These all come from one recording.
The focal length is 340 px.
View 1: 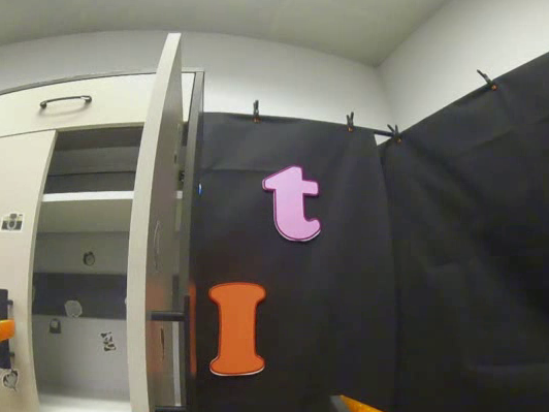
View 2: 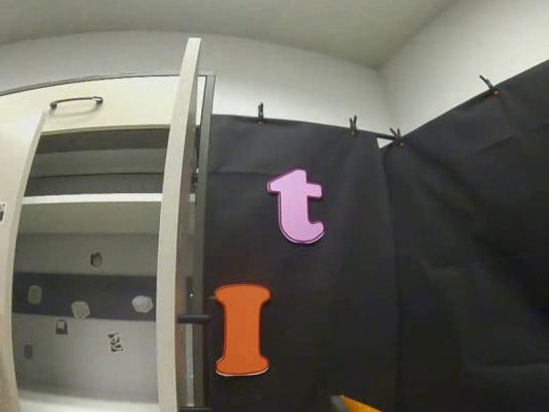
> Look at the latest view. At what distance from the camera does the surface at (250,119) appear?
1.195 m
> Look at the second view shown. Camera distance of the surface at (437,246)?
0.908 m
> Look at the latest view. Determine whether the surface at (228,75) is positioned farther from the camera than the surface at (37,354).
Yes
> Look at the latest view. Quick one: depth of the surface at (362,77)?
2.312 m
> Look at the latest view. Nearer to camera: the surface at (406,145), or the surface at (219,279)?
The surface at (219,279)
